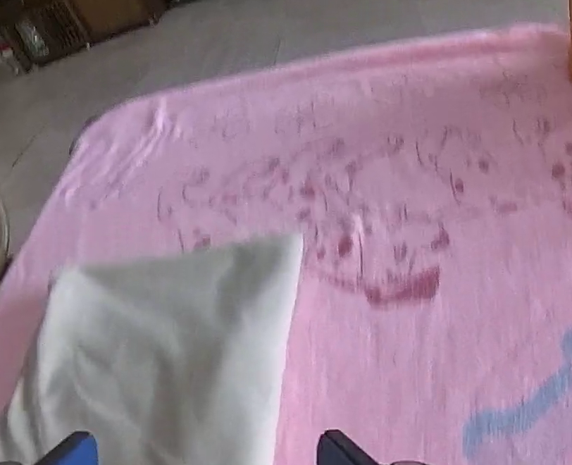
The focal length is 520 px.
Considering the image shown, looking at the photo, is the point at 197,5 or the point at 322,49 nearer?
the point at 322,49

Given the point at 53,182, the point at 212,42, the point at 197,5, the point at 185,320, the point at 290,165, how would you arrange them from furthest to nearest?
the point at 197,5
the point at 212,42
the point at 53,182
the point at 290,165
the point at 185,320

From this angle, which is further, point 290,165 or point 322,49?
point 322,49

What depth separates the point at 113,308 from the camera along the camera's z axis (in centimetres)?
35.1

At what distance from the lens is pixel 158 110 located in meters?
0.601

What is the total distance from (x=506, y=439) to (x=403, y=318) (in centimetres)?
9.8

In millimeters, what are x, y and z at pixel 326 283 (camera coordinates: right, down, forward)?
(27, 33, 344)

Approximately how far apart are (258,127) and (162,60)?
1454 millimetres

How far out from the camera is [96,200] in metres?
0.505

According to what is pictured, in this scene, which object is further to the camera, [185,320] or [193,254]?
[193,254]

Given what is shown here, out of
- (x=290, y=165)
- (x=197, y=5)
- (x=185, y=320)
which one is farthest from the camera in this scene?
(x=197, y=5)

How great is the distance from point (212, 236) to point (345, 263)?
115mm

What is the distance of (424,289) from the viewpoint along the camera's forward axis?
0.319 meters

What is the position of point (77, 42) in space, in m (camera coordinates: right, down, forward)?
(-0.940, -0.932, 2.241)

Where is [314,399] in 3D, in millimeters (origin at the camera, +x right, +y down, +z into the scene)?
(17, 93, 284)

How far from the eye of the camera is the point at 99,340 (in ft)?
1.069

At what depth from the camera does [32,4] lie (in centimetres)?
209.4

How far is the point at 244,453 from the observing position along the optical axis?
0.244 meters

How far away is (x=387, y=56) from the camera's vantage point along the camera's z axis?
53.6cm

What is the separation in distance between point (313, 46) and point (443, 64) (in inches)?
42.47

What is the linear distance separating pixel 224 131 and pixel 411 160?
19.9 centimetres

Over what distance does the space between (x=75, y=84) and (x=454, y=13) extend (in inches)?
56.69

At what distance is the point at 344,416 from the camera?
273 mm
